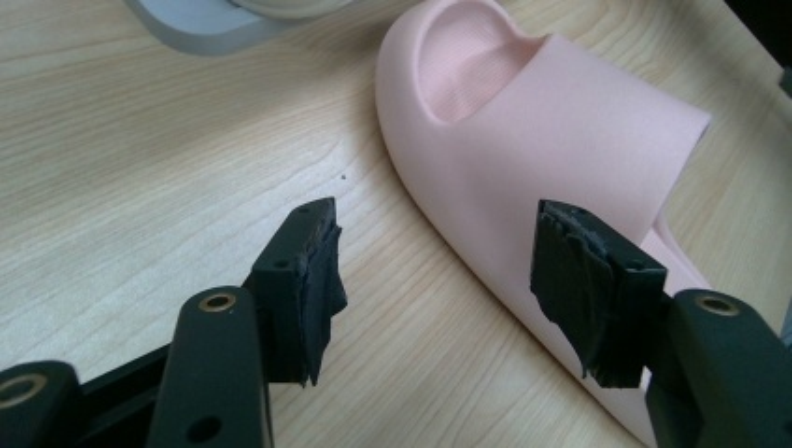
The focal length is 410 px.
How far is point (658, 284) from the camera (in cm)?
7.1
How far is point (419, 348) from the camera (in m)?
0.166
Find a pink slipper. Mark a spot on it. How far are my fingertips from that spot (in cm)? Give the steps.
Where the fingertips would meet: pixel (432, 231), depth ≈ 11.2 cm
Pink slipper: pixel (520, 124), depth ≈ 16.0 cm
Ahead = object depth − fingertip depth = 16.0 − 11.2 = 4.8 cm
Right of the fingertips ≈ 3.9 cm
Down from the fingertips ≈ -4.1 cm
Straight-line distance = √(ahead² + right² + down²) = √(4.8² + 3.9² + (-4.1)²) = 7.4 cm
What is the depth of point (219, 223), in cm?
15.3
